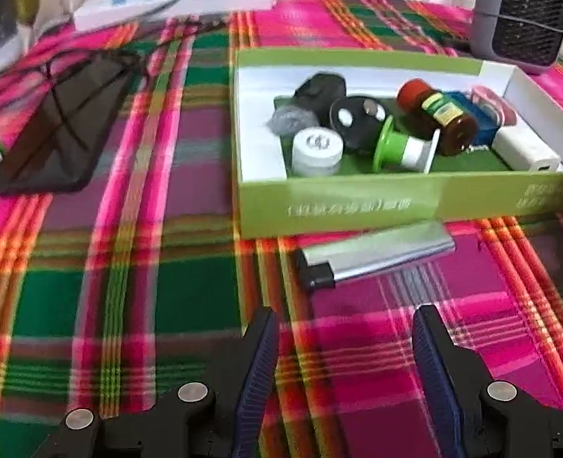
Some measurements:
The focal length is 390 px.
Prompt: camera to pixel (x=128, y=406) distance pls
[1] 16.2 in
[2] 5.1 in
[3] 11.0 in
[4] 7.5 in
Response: [2]

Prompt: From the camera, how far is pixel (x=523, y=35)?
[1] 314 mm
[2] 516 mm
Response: [1]

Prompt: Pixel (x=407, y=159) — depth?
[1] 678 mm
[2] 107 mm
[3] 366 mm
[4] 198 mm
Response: [4]

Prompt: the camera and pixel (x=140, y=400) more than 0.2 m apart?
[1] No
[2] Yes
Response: [1]

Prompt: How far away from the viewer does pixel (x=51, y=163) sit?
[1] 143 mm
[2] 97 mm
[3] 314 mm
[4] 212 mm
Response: [4]

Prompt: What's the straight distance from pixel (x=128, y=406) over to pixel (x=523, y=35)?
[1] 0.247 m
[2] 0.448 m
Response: [2]

